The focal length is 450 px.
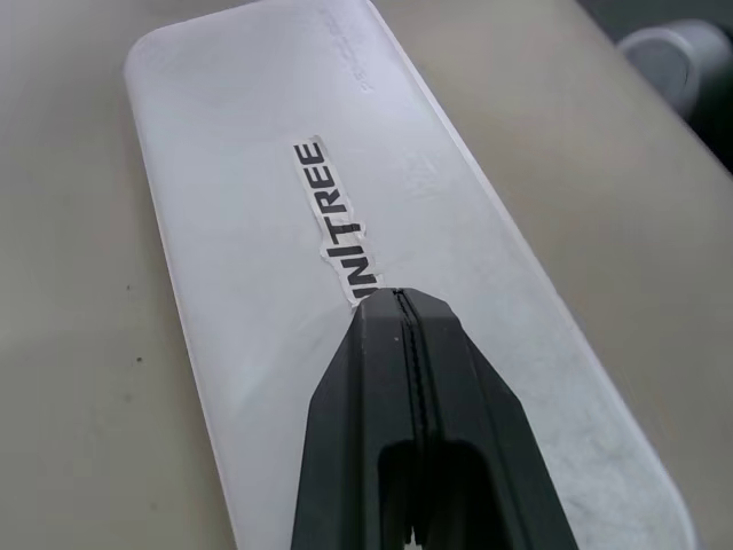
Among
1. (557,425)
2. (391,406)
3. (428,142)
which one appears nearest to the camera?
(391,406)

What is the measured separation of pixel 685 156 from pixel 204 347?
0.156 m

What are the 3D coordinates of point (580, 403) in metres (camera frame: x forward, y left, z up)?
(0.092, -0.044, -0.026)

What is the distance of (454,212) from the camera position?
11.5cm

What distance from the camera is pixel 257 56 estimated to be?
14.0 centimetres

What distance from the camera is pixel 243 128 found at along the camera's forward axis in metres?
0.128

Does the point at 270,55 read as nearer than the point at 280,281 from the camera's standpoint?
No

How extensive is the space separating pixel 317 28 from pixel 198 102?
0.046 m

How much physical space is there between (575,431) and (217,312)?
82mm

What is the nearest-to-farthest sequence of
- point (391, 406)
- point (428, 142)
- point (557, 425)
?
point (391, 406) → point (557, 425) → point (428, 142)

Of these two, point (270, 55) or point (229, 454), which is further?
point (270, 55)

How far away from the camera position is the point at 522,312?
10.3cm

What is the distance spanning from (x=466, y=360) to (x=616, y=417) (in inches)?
1.85

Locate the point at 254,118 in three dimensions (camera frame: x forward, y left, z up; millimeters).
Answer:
(129, 32, 45)

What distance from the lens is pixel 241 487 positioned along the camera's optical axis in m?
0.090

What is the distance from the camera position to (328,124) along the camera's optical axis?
4.99 inches

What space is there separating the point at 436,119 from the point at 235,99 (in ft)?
0.196

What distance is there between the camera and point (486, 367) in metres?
0.070

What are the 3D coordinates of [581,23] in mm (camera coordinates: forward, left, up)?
(174, -84, 99)

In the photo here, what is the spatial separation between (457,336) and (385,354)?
1.3cm

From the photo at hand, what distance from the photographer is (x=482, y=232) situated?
0.112 metres

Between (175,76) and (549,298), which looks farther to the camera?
(175,76)

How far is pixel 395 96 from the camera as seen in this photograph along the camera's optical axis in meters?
0.132
